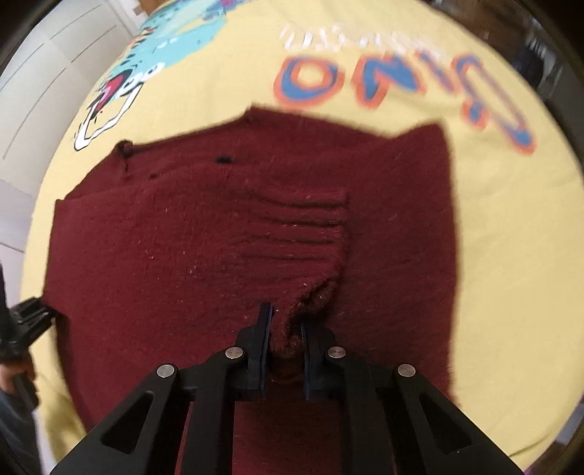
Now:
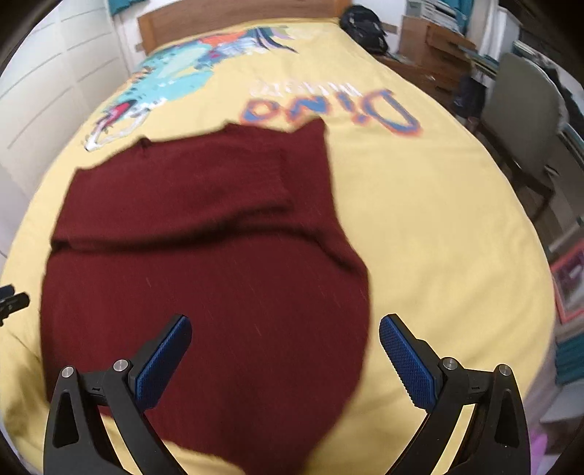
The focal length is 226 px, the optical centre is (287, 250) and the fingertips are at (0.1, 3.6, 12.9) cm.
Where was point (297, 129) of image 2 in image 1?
[398, 133]
